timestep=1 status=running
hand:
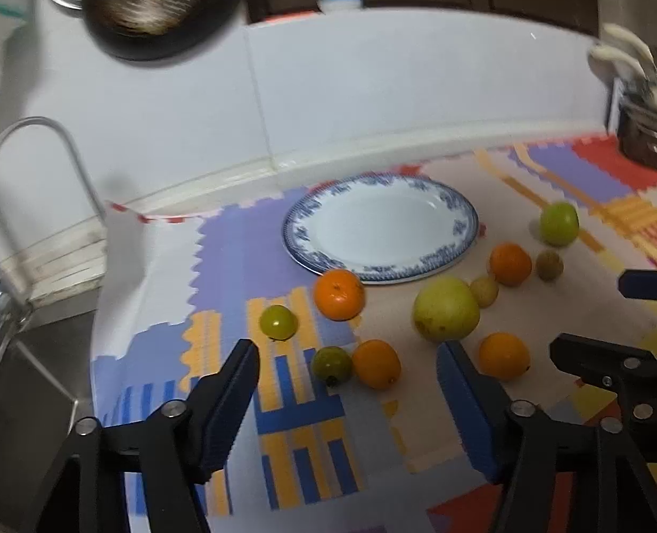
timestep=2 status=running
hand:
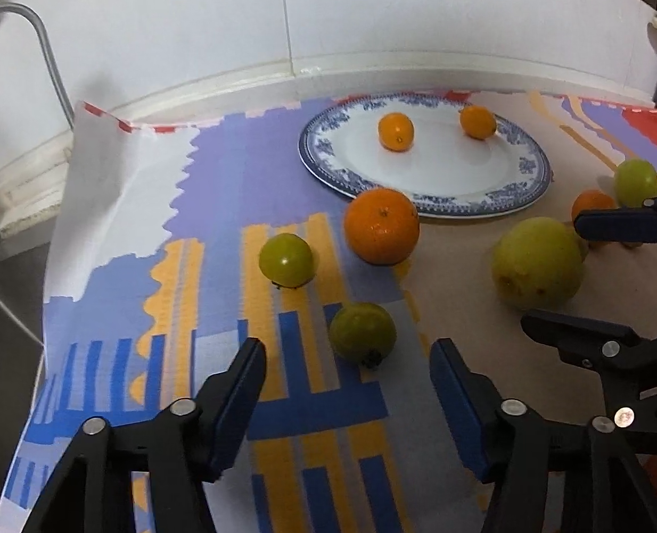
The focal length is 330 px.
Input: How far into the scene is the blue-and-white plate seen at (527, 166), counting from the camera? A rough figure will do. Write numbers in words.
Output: twenty-three centimetres
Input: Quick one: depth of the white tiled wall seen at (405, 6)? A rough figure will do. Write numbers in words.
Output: twenty-seven centimetres
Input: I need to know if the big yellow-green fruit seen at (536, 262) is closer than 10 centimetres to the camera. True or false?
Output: false
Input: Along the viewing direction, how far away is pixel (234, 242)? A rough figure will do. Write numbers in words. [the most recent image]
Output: twenty-one centimetres
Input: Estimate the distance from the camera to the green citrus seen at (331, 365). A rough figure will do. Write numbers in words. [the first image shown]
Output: twenty-one centimetres
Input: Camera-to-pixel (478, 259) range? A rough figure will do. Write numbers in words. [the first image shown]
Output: thirty centimetres
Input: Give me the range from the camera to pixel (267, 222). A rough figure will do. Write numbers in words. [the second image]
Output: twenty-two centimetres
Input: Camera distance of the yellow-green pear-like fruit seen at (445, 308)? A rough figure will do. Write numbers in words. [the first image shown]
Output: twenty-one centimetres
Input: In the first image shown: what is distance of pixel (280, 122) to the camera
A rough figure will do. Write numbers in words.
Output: forty-one centimetres
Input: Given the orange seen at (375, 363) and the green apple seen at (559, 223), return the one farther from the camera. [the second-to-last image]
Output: the green apple
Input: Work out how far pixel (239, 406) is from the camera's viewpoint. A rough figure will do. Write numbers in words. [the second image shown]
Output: nine centimetres
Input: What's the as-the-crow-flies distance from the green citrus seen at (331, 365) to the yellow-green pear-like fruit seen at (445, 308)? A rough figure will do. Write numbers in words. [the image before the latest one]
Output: nine centimetres
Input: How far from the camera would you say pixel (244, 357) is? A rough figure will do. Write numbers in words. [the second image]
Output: ten centimetres
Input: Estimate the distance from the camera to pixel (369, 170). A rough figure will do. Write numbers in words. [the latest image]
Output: twenty-four centimetres
